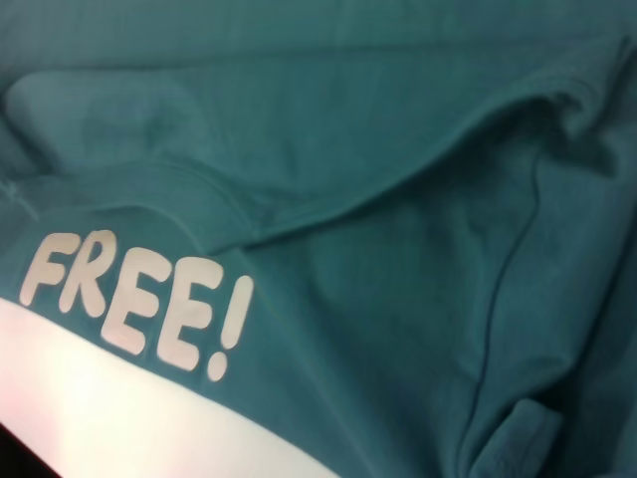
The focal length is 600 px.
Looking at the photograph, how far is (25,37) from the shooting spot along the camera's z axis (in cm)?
44.6

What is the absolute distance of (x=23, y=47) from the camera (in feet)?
1.462

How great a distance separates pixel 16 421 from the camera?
40.7 cm
